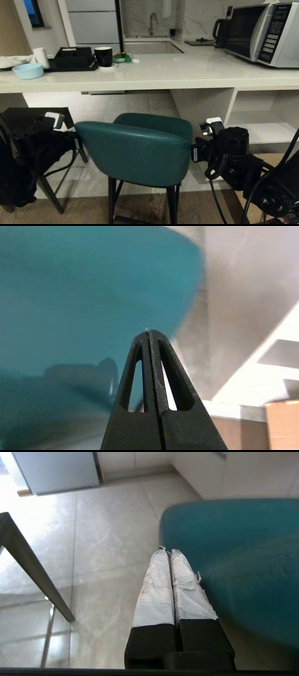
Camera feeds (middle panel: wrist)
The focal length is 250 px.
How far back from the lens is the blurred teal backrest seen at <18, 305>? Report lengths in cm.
23.9 centimeters
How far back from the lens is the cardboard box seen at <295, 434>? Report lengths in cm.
66.5 centimeters
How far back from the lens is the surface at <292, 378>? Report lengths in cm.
83.0 centimeters
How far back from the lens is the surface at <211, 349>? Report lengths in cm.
96.9 centimeters
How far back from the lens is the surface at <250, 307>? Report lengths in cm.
64.0 centimeters
